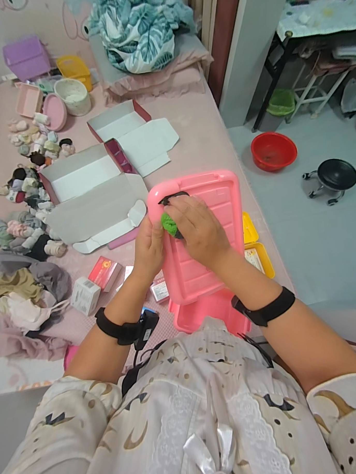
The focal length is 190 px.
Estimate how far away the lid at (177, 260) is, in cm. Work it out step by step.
Edge pixels: (192, 174), (192, 302)
Real size: about 25.7 cm
Size in pixels = 302 - 174 = 128 px
Depth = focal length * real size / size in pixels = 190 * 25.7 / 128 = 38.1 cm
